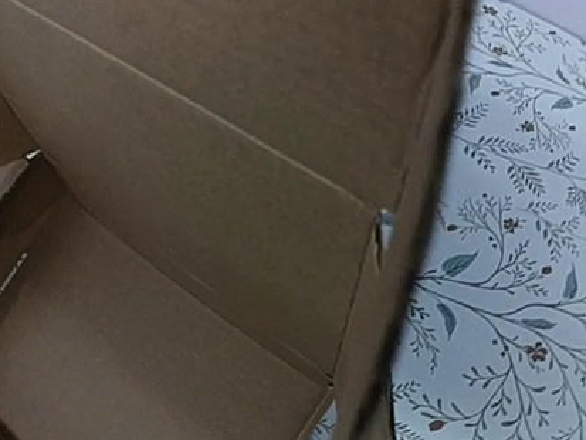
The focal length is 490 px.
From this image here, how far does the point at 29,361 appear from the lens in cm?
31.5

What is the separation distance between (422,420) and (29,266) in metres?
0.313

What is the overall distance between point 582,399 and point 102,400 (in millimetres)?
342

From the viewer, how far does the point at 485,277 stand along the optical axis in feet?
1.125

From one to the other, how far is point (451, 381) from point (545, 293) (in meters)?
0.105

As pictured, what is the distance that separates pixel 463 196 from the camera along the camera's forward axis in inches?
14.91

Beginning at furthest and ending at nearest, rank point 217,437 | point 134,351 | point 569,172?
point 569,172 > point 134,351 > point 217,437

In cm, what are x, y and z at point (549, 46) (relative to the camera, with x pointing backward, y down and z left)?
(-47.0, -20.1, -28.6)

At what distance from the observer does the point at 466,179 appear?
386 millimetres

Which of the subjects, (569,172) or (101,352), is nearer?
(101,352)

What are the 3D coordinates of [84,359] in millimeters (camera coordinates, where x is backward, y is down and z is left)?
(-313, 97, 150)

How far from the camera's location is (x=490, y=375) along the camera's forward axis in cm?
30.7

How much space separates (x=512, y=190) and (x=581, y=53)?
9.39 inches

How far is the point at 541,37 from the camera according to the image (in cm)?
47.8

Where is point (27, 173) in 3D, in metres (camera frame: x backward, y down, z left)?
(-0.310, -0.033, 0.190)

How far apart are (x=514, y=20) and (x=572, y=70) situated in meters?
0.094

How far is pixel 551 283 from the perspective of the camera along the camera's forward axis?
33.8 cm

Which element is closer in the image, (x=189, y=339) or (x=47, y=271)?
(x=189, y=339)

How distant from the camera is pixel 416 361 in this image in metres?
0.317

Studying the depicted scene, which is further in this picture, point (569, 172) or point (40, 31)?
point (569, 172)

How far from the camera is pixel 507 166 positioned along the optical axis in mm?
391

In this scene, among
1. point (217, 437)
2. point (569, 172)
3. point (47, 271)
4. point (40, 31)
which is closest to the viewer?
point (40, 31)

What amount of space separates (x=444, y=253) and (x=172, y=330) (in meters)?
0.208
